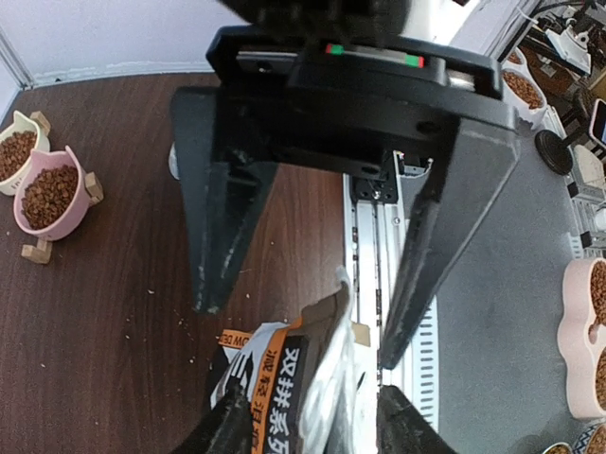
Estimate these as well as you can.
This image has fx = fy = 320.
true distance pixel x=60, y=348 to the pink bowl at x=49, y=194 (mm) = 212
Euclidean pixel x=560, y=248–pixel x=226, y=126 (mm) = 618
lens-to-pink bowl at x=49, y=194 distance (mm) = 337
